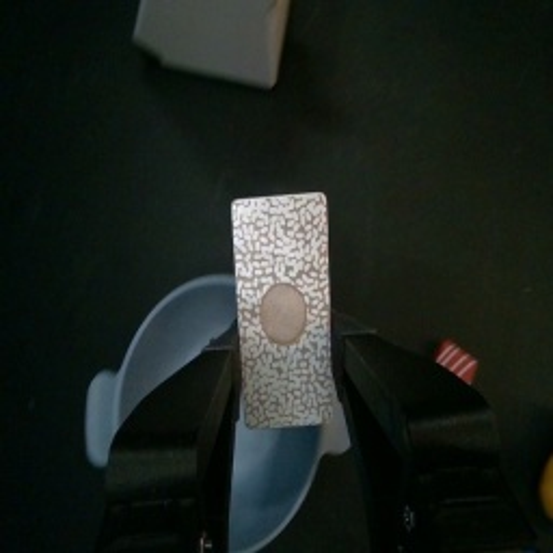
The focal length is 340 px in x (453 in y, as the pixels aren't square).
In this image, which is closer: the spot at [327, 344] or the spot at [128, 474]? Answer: the spot at [128, 474]
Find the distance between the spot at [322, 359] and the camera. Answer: 5.0 inches
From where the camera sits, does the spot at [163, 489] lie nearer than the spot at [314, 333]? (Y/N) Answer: Y
